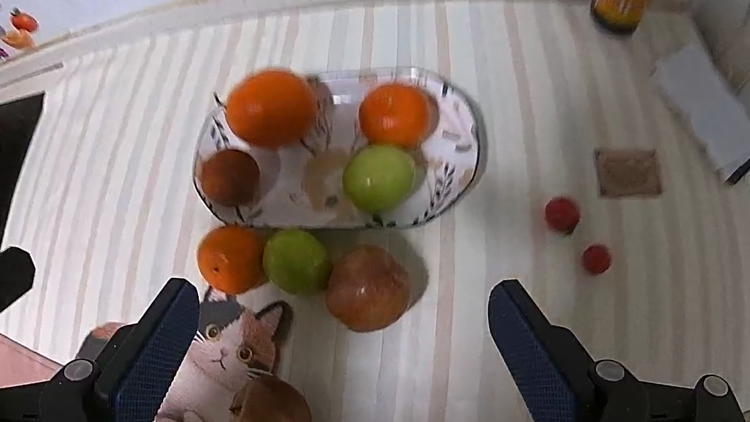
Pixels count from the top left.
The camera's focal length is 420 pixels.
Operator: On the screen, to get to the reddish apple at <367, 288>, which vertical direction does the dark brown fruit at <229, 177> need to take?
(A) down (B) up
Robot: (A)
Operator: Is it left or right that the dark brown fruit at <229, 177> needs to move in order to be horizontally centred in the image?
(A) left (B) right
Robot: (B)
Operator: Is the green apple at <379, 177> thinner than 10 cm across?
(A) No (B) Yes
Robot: (B)
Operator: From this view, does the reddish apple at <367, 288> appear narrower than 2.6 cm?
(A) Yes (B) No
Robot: (B)
